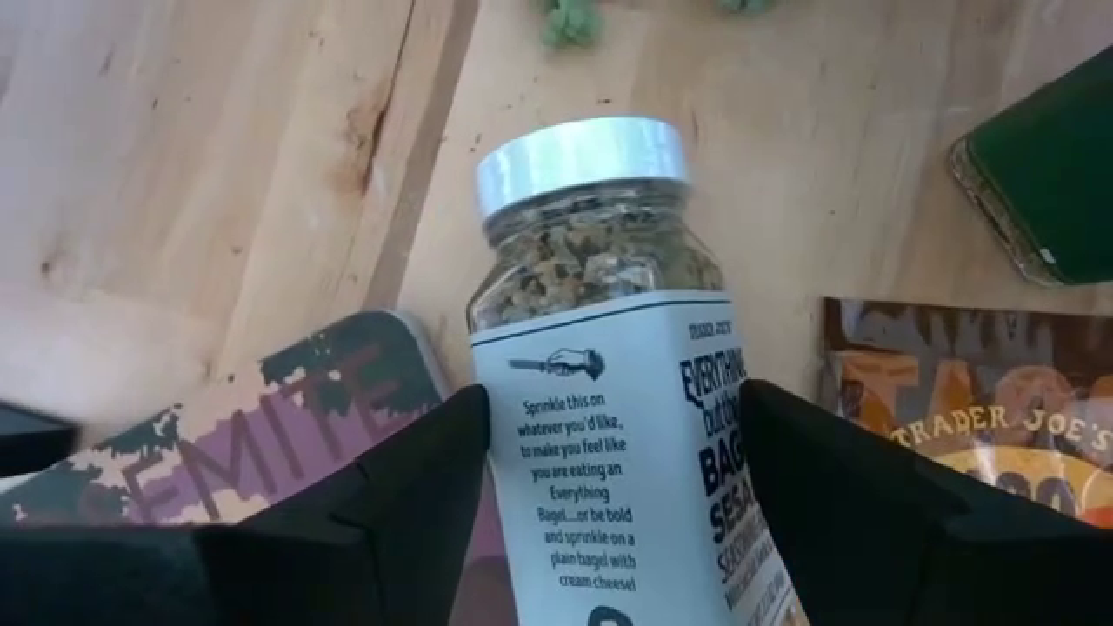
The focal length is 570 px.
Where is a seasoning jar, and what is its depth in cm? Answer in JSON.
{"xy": [600, 310], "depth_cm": 9.4}
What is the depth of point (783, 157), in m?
0.124
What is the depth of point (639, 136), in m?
0.104
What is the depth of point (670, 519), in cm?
9.0
